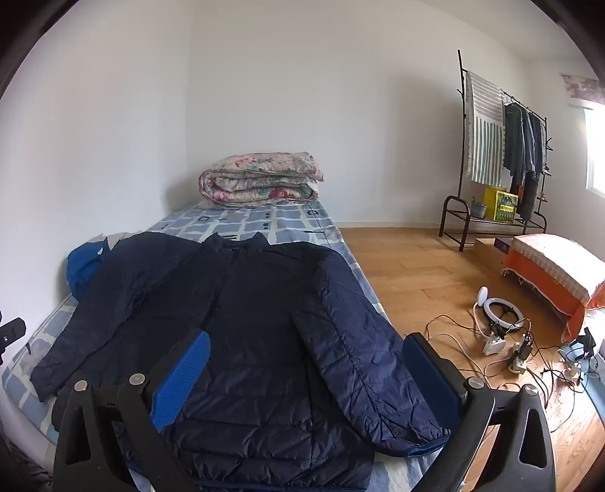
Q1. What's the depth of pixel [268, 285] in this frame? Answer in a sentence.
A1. It's 53.6cm away.

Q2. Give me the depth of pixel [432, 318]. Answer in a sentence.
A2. It's roughly 85.3cm from the lens.

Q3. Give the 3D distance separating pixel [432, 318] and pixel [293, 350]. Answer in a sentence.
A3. My estimate is 74.9cm.

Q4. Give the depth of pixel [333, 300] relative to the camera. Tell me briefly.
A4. About 43.2cm from the camera.

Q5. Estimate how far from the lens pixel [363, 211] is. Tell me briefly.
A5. 186.5cm from the camera.

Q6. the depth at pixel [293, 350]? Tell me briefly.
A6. Somewhere near 35.9cm.

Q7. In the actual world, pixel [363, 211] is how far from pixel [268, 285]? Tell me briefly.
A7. Looks like 152.5cm.

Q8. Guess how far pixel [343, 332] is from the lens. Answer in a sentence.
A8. It's roughly 36.5cm from the lens.

